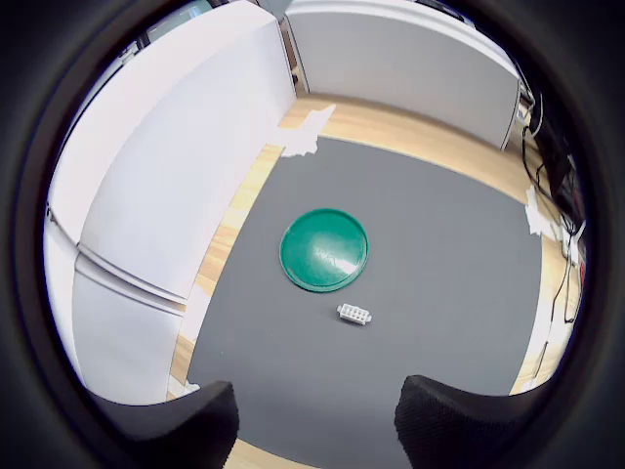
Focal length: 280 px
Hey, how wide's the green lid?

9 centimetres.

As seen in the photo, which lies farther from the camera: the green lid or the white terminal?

The green lid.

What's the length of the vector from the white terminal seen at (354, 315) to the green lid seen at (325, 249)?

7 centimetres.

